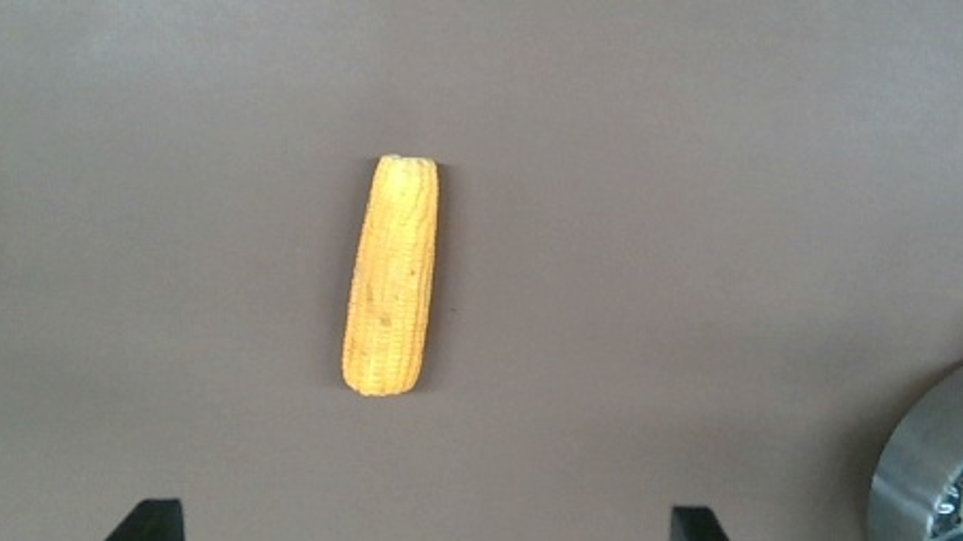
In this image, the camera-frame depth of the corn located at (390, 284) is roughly 20.1 inches.
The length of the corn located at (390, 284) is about 5.9 inches.
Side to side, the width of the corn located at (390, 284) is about 1.9 inches.
